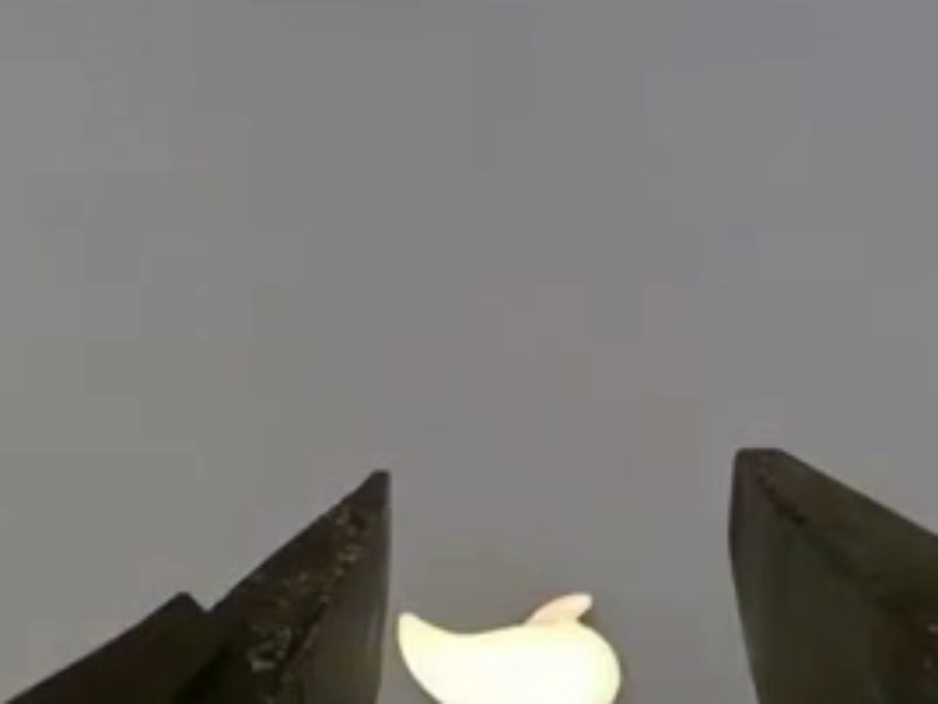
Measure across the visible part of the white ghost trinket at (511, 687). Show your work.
Real size ≈ 2.5 cm
Edge pixels: (432, 697), (619, 675)
Size in the image = √((619 − 432)² + (697 − 675)²) = 188 px
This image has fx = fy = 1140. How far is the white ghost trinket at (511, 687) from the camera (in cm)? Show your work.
Depth = focal length × real size ÷ size in the image = 1140 × 2.5 ÷ 188 = 15.2 cm
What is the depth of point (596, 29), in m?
0.23
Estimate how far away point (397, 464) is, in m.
0.18
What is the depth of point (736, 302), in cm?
19.1
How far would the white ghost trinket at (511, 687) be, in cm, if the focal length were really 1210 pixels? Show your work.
Depth = focal length × real size ÷ size in the image = 1210 × 2.5 ÷ 188 = 16.1 cm
